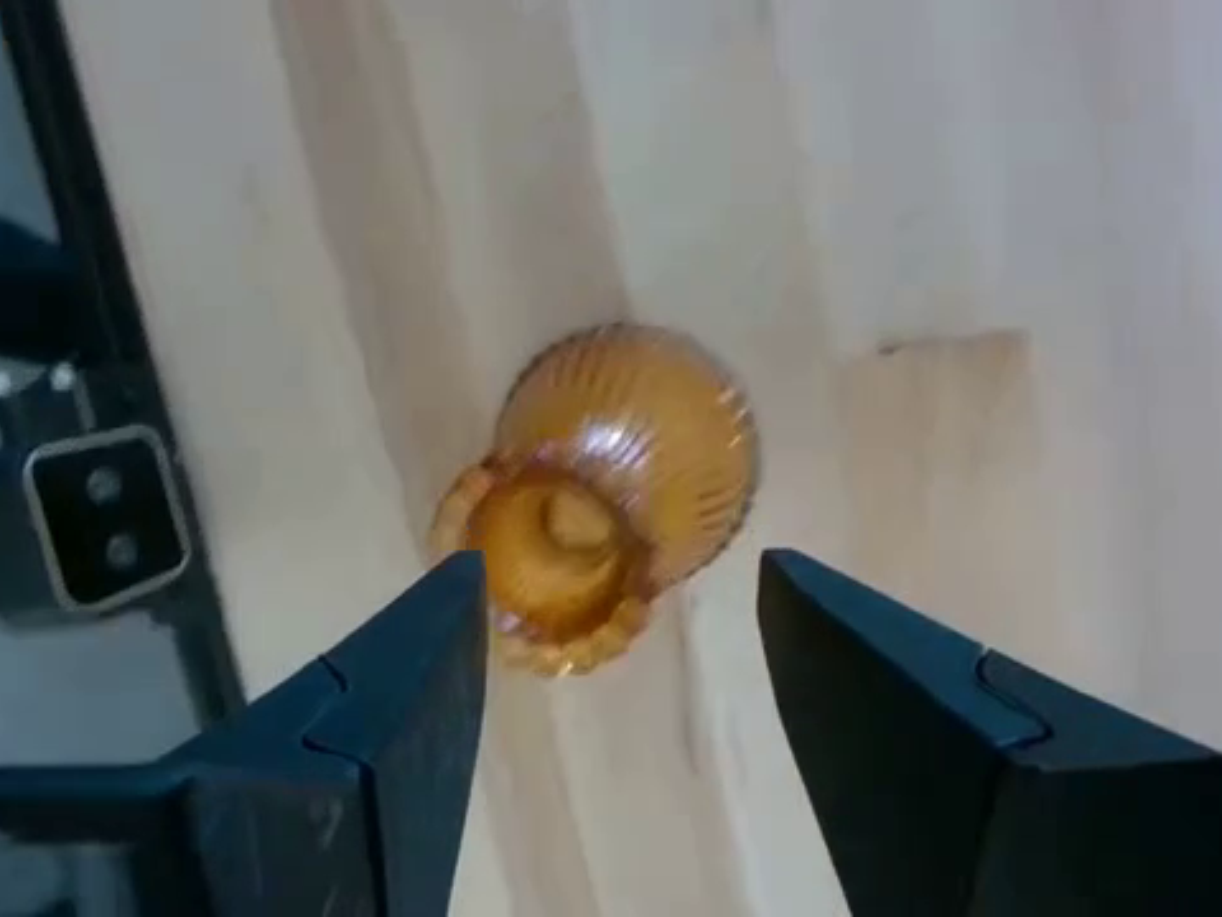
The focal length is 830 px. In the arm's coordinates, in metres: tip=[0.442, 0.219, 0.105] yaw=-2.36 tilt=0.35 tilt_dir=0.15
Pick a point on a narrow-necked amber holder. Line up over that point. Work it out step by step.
Narrow-necked amber holder: at (599, 505)
Spot straight below the gripper: (708, 485)
Gap right in the picture ≈ -0.012 m
Gap up in the picture ≈ 0.006 m (measured in the arm's xy plane; from this camera angle, the point appears below the landing spot)
Picture right, in the arm's axes = (cos(yaw), sin(yaw)) = (cos(-2.36), sin(-2.36)) = (-0.710, -0.704)
Picture up, in the arm's axes = (-sin(yaw), cos(yaw)) = (0.704, -0.710)
Move = gap right · picture right + gap up · picture up = -0.012 · (-0.710, -0.704) + 0.006 · (0.704, -0.710) = (0.013, 0.004) m
Goal = tip + move = (0.442, 0.219) + (0.013, 0.004) = (0.455, 0.223) m
Length of the move = √(0.013² + 0.004²) = 0.014 m
Lined up to begin with (within 0.02 m)? 0.014 < 0.02, so yes
